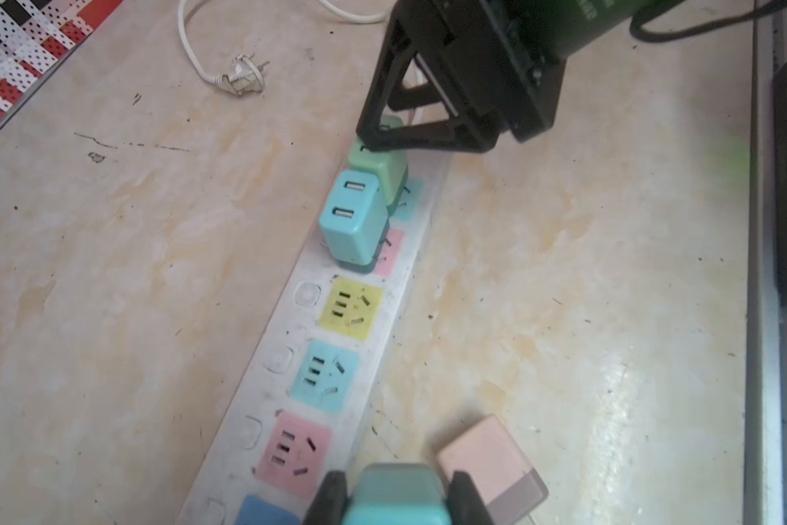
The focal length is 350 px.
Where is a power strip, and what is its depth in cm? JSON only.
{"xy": [292, 424], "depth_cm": 19.7}
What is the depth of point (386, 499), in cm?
7.9
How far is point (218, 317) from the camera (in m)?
0.26
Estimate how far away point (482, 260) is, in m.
0.26
